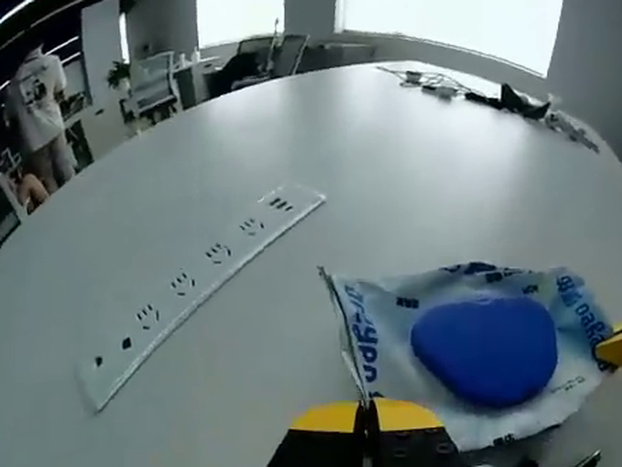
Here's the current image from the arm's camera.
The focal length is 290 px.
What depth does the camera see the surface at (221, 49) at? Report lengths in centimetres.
287.7 centimetres

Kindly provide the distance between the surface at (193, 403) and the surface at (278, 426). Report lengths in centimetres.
5.9 centimetres

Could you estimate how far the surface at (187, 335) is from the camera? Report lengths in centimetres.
19.0 centimetres

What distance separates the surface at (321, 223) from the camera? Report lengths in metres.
0.272 metres

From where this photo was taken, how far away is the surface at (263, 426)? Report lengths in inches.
5.5 inches

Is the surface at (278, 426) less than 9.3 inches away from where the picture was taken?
yes

